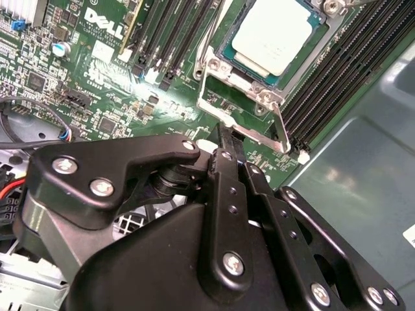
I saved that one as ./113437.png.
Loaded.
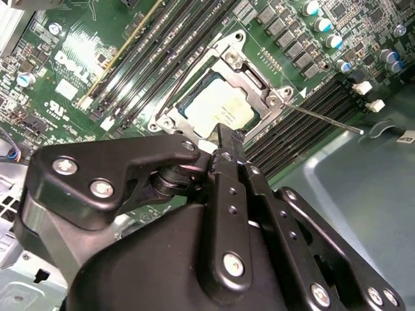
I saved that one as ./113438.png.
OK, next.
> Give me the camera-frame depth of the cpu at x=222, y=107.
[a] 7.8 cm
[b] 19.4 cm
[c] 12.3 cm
b
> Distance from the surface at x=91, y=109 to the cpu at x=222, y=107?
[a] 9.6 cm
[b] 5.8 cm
a
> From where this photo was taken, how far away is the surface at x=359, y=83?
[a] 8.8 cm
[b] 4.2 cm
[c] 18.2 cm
c
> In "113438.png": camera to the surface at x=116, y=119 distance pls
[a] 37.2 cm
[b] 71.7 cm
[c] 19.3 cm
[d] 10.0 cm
c
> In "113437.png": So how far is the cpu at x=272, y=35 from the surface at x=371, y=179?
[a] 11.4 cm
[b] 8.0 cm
a
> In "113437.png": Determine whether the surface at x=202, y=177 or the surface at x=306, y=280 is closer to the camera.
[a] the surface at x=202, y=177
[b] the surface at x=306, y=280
b
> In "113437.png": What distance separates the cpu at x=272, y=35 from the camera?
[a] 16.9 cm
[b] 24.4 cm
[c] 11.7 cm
a
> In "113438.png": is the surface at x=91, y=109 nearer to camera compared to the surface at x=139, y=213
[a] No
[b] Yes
b
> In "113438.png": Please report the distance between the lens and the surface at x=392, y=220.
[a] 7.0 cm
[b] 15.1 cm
b
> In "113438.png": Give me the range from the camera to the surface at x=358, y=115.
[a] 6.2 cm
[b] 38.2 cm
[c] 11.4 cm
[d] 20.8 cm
d
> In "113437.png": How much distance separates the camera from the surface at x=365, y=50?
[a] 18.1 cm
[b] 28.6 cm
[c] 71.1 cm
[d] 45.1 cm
a
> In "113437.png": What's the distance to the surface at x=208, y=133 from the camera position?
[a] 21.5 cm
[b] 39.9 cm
a
